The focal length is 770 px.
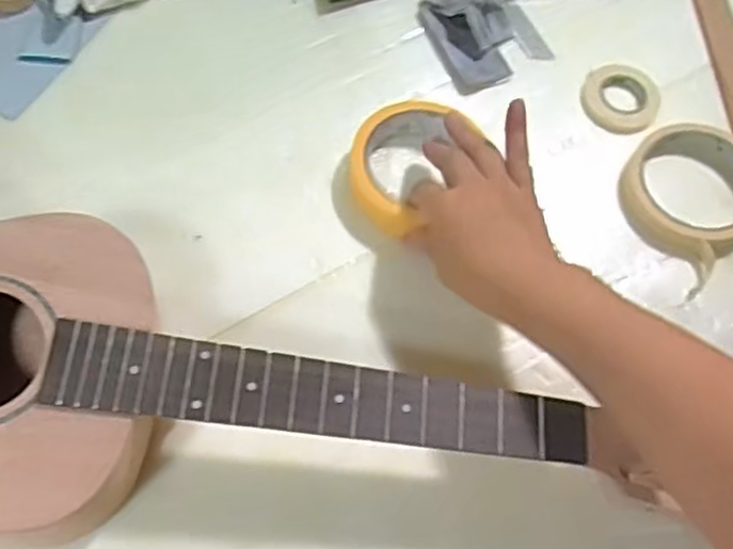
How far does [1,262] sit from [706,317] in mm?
442

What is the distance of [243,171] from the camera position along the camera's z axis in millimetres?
540

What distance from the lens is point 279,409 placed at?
393 mm

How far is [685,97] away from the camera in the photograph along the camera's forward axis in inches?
23.73

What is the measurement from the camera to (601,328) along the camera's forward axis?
385mm

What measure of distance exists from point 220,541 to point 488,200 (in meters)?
0.251

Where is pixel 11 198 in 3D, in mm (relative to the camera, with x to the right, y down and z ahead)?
(-239, -51, 497)

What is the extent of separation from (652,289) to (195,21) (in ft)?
1.272

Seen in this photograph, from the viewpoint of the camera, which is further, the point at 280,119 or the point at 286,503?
the point at 280,119

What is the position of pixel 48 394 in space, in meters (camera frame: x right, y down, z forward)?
(-0.164, 0.062, 0.378)

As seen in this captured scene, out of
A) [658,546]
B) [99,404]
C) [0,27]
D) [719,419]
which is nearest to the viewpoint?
[719,419]

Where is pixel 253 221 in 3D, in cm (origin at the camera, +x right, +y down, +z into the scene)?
(-7.9, -3.6, 52.3)

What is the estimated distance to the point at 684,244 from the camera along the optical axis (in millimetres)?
544

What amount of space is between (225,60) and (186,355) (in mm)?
275

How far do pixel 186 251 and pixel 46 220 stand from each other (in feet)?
0.335

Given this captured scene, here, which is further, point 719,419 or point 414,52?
point 414,52

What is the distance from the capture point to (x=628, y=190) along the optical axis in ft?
1.835

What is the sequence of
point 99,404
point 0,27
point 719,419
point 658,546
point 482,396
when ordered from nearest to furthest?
point 719,419, point 99,404, point 482,396, point 658,546, point 0,27

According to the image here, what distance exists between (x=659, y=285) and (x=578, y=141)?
0.125 meters

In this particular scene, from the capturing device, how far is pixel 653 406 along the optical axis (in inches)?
14.09

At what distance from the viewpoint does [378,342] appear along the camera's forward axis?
1.592 ft

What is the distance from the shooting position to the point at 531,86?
0.594m

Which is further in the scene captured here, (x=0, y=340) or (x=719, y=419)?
(x=0, y=340)
